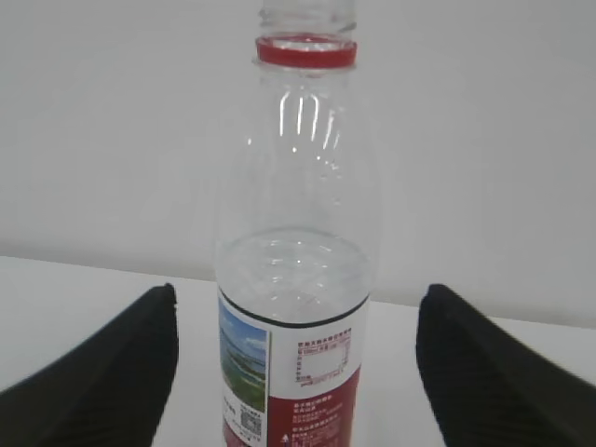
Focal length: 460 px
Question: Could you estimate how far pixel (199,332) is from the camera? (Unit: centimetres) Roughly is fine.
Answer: 33

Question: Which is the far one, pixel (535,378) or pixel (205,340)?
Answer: pixel (205,340)

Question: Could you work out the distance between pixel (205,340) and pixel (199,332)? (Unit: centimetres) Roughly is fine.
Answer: 1

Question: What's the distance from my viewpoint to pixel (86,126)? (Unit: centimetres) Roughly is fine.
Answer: 35

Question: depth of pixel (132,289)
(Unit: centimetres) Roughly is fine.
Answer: 37

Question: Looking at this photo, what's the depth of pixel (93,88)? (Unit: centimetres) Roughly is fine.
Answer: 33

